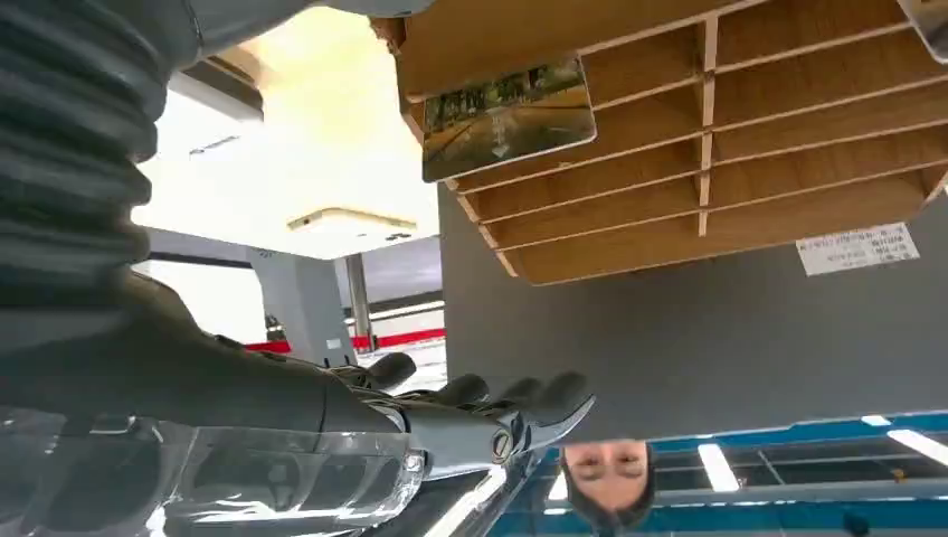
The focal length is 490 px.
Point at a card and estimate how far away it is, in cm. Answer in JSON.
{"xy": [508, 115], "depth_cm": 14.0}
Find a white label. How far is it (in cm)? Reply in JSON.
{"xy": [856, 247], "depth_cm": 30.5}
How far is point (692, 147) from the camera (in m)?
0.192
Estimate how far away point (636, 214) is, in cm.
21.3
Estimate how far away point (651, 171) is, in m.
0.195
